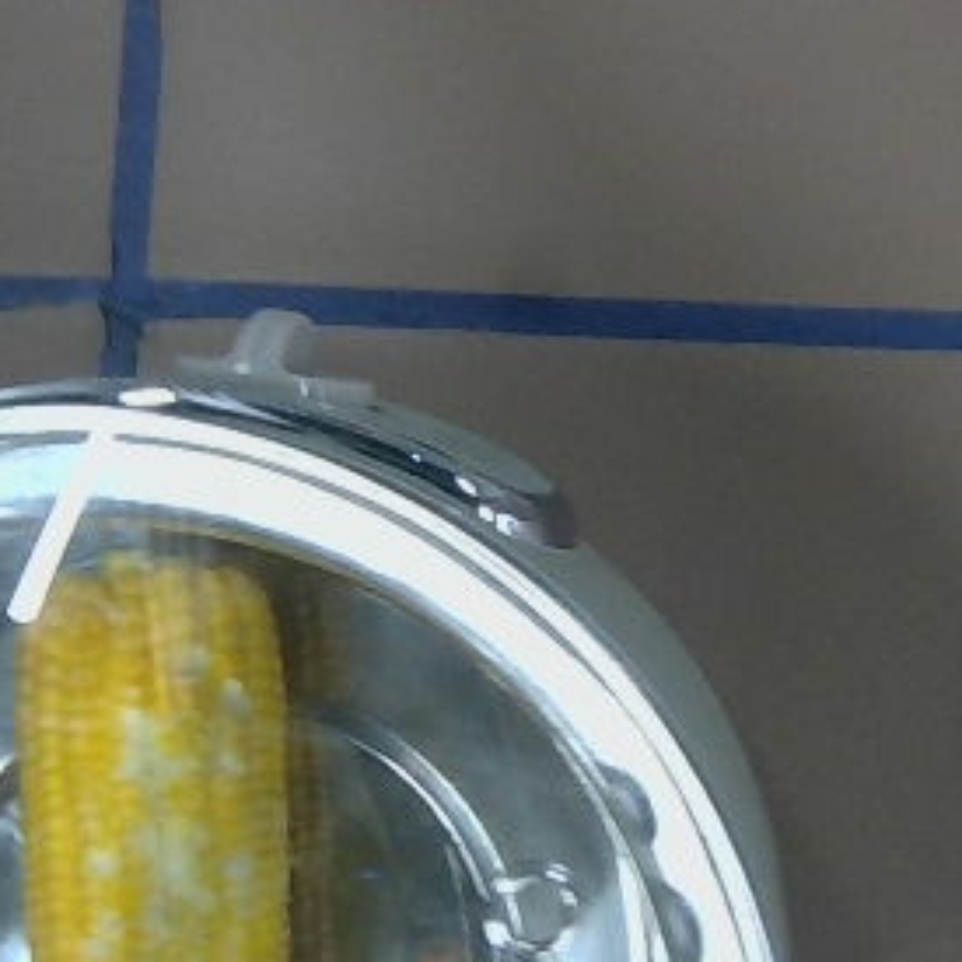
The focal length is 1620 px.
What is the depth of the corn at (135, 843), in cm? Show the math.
Actual size ≈ 4.9 cm
Endpoints: (26, 843), (288, 843)
Size in pixels = 288 − 26 = 262 px
Depth = focal length × actual size / size in pixels = 1620 × 4.9 / 262 = 30.3 cm
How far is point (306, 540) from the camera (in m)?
0.27
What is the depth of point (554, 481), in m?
0.40
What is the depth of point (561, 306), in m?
0.40
